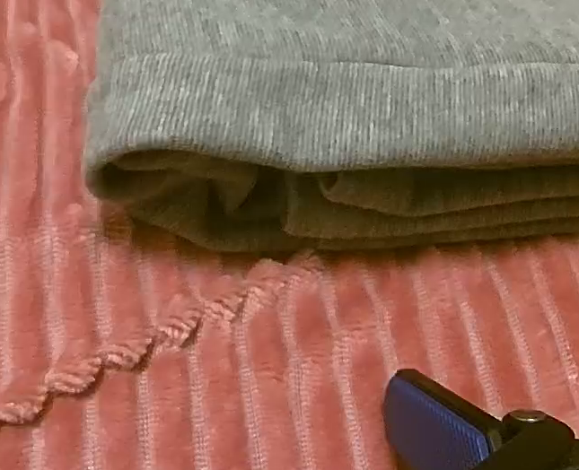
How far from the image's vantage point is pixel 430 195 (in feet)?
0.58

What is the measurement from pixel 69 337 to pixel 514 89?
4.98 inches

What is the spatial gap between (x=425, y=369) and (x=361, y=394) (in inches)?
0.70

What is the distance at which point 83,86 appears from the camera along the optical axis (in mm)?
208

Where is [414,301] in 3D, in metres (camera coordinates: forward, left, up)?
(0.176, -0.033, -0.017)

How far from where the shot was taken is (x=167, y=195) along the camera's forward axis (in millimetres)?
176

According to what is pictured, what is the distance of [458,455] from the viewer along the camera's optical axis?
0.363ft

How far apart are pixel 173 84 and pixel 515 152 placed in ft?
0.28

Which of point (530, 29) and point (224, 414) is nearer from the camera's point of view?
point (224, 414)

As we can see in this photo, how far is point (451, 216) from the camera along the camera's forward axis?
0.18 metres

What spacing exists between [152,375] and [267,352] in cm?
2.8

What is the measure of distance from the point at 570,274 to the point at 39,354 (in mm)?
147

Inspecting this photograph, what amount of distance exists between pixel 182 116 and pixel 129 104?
1.4 cm

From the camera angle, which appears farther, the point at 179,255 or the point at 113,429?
the point at 179,255

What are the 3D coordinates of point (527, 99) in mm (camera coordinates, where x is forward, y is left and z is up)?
(161, -61, 33)

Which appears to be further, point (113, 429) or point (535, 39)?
point (535, 39)

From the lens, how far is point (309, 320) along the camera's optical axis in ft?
0.55

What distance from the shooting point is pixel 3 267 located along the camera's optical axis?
165mm

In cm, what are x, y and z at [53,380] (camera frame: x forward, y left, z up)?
(14.8, 5.4, -3.5)

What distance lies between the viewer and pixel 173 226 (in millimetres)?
177

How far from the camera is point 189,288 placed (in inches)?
6.68
